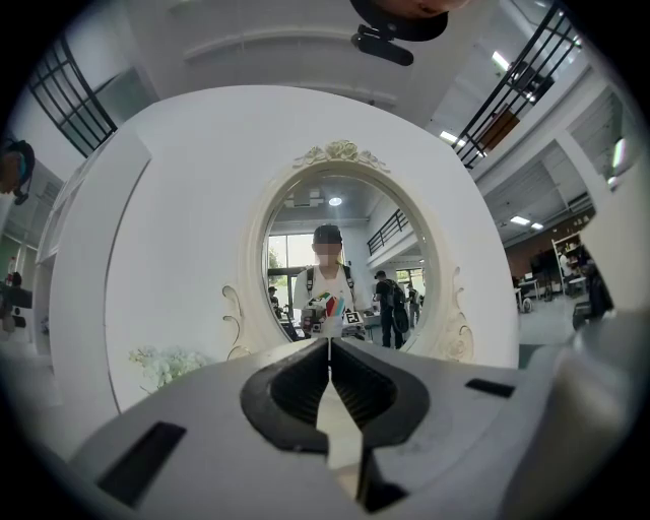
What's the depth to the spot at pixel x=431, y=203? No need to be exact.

It's 44 cm away.

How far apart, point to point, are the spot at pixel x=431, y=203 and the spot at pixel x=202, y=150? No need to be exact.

89 cm or so.

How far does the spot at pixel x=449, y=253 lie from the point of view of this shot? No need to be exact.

Approximately 38 cm.

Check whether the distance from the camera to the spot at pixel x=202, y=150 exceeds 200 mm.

Yes

